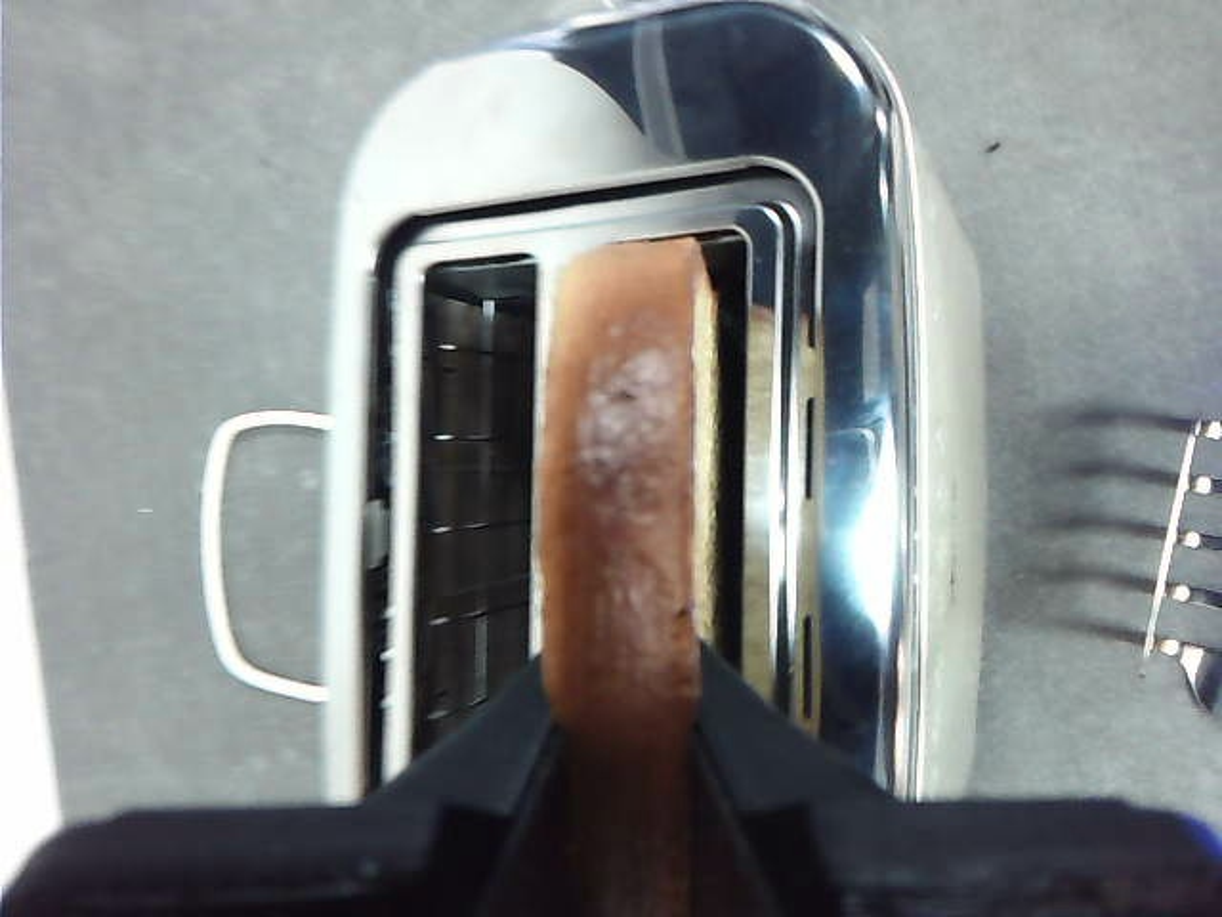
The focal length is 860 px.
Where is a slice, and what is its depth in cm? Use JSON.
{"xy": [621, 497], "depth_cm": 8.8}
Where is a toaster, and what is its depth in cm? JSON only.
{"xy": [860, 383], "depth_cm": 17.4}
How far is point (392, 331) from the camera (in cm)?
23.5
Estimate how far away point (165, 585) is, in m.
0.537
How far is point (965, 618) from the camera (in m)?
0.259
